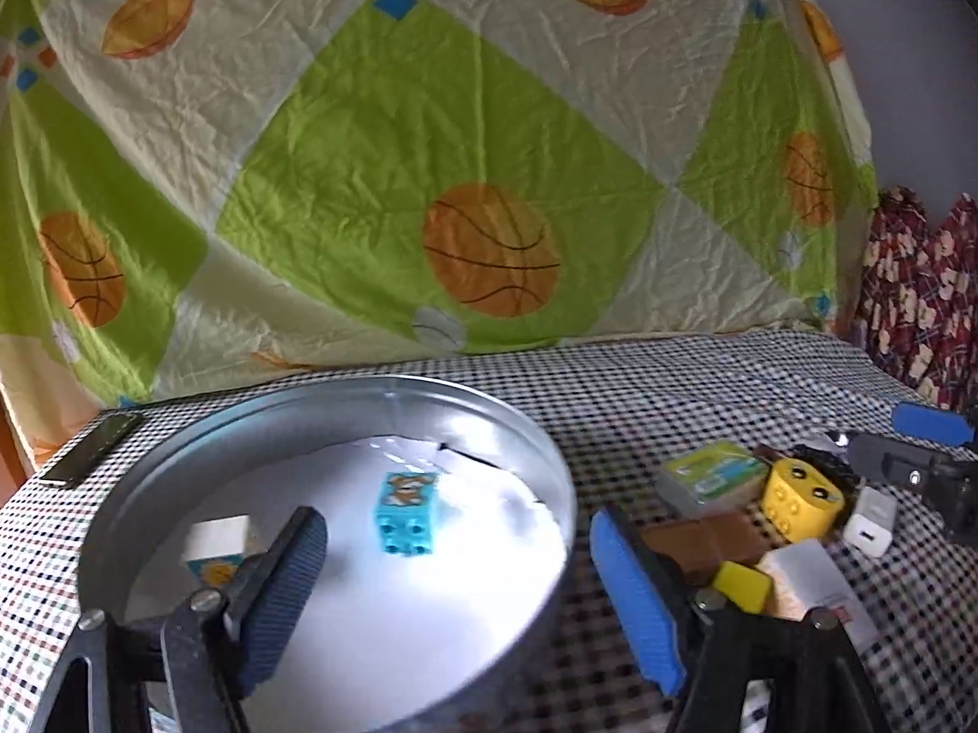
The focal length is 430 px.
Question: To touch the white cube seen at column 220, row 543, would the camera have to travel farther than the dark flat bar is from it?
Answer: No

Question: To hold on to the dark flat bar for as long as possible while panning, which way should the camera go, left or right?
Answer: Left

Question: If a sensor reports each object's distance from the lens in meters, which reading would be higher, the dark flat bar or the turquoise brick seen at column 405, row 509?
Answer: The dark flat bar

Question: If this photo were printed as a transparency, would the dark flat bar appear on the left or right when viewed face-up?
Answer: Left

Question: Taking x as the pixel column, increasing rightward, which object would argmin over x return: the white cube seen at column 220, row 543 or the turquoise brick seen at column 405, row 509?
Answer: The white cube

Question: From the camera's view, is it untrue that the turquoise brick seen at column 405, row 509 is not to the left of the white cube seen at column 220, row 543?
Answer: No

